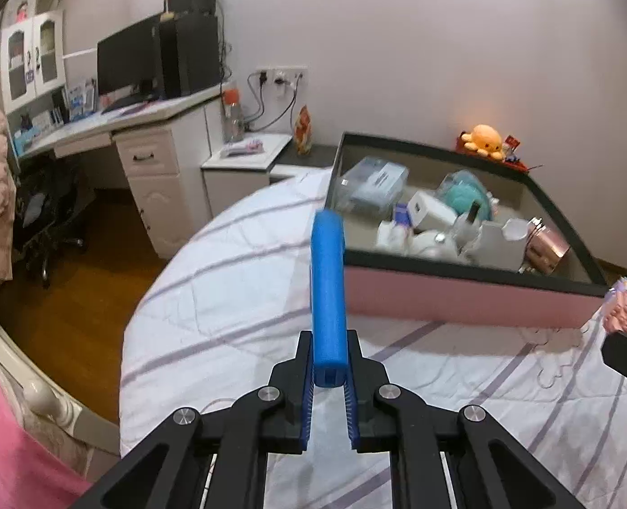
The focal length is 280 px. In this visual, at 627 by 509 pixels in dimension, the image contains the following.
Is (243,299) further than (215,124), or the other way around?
(215,124)

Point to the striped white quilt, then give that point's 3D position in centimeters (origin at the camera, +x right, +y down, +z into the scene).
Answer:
(223, 313), at (-6.6, 4.2, 19.4)

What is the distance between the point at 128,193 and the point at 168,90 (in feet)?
3.79

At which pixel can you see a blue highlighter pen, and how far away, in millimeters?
[328,286], 109 millimeters

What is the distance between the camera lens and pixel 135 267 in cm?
121.9

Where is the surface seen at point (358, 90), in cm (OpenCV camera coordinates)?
(19.3, -74.5, 109.0)

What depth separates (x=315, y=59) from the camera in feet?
3.36

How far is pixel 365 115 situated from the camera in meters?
1.16

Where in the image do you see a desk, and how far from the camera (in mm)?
[142,150], 852 mm

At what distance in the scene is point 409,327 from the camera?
0.619 ft

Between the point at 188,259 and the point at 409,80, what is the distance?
1222 millimetres

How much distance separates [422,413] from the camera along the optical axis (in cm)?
6.4

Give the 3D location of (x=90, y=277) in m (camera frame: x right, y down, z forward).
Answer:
(-1.226, 0.104, 1.156)

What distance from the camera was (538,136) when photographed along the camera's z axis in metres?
0.97

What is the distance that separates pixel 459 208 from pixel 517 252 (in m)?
0.08

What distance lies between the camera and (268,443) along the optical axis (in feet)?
0.21

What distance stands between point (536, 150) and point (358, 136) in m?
1.36

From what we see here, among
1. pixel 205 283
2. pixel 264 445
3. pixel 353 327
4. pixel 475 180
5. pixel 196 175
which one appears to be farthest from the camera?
pixel 196 175

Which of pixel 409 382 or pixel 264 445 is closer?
pixel 264 445

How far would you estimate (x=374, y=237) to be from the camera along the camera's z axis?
25.9 cm
